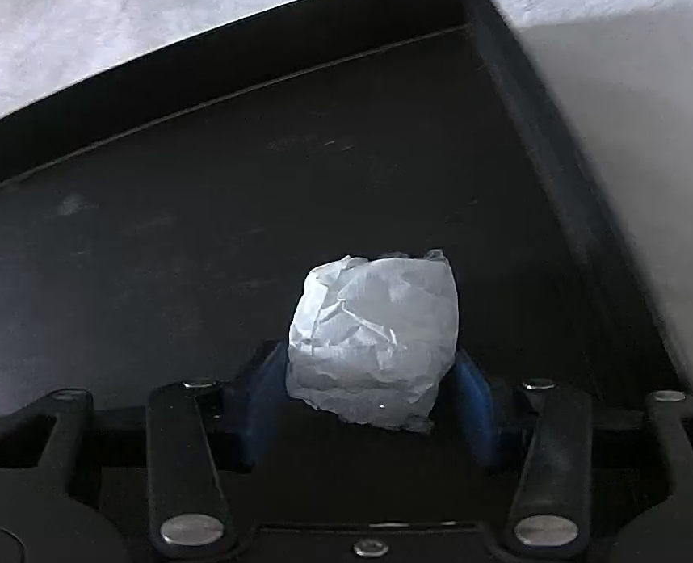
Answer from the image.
Prompt: What's the camera's distance to the crumpled white paper ball at column 375, row 333?
Options: 3.1 in | 4.7 in
Response: 4.7 in

Prompt: How far are point column 249, row 426 and the black tray at column 160, row 195 from each other?
Options: 5.6 in | 3.4 in | 9.3 in | 2.0 in
Response: 5.6 in

Prompt: Measure the crumpled white paper ball at column 375, row 333 to point column 504, row 316, straight line.
Options: 1.0 in | 3.2 in | 1.5 in | 2.2 in
Response: 2.2 in

